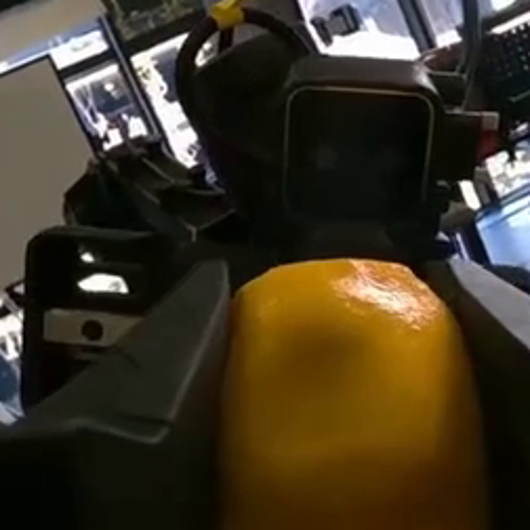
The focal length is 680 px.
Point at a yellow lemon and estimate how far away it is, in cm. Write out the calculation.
Pixel: (354, 476)
Endpoints: (223, 406), (478, 406)
Apparent size = 478 - 223 = 255 px
Real size ≈ 3.1 cm
Depth = focal length * real size / apparent size = 680 * 3.1 / 255 = 8.3 cm
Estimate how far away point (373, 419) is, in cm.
7.9
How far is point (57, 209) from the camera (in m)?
3.094
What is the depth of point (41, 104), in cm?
308.0
